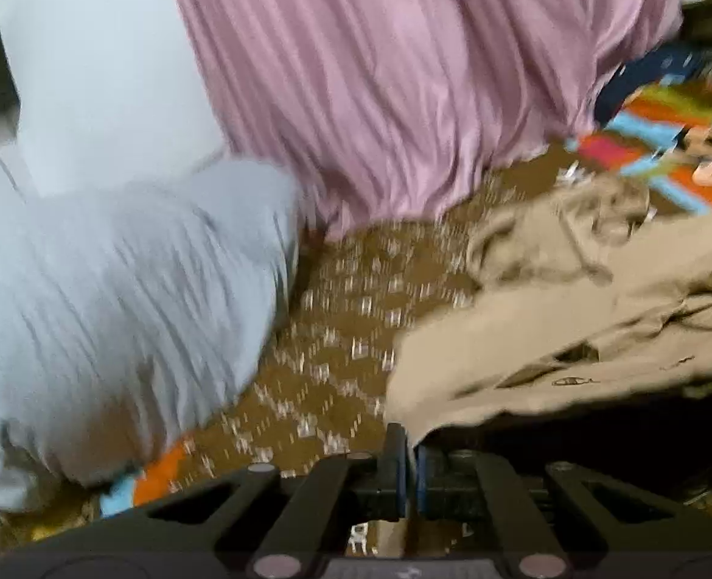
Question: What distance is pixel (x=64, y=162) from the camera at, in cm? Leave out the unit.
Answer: 144.7

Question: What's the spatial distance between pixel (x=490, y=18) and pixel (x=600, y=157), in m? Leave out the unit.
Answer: 0.590

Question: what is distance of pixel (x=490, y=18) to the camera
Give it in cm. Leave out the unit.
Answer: 113.6

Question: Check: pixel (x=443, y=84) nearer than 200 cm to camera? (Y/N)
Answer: Y

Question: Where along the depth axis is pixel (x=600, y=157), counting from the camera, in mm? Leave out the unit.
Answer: 892

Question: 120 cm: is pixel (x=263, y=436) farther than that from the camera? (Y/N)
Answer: N

